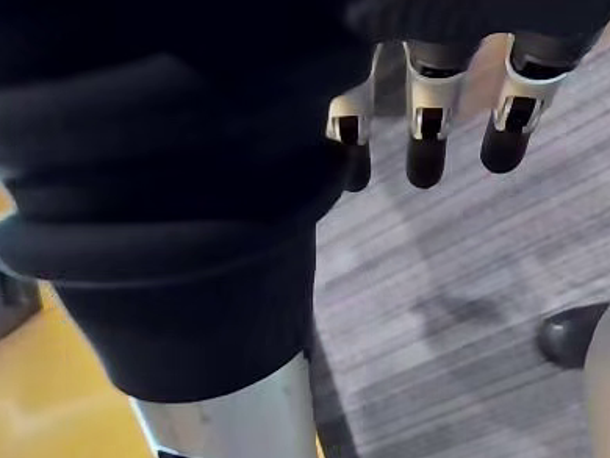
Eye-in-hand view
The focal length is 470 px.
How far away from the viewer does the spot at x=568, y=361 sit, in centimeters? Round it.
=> The spot at x=568, y=361 sits about 52 centimeters away.
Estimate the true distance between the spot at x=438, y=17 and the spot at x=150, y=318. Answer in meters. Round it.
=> About 0.05 meters, straight-line.
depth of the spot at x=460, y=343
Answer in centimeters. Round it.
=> 58 centimeters.
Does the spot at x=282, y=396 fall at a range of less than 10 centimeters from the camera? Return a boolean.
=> True
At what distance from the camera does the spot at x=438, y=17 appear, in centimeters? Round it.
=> Approximately 6 centimeters.
